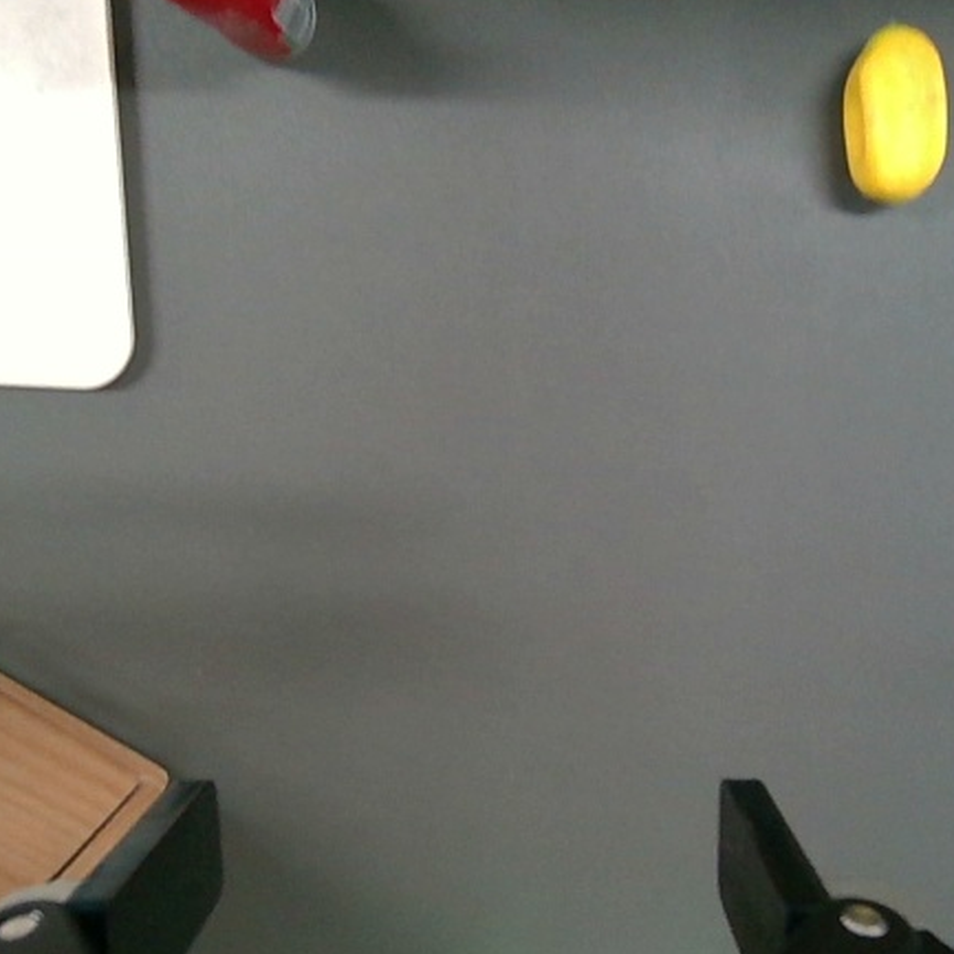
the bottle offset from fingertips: 11.5 cm to the left; 26.3 cm up; 30.1 cm forward.
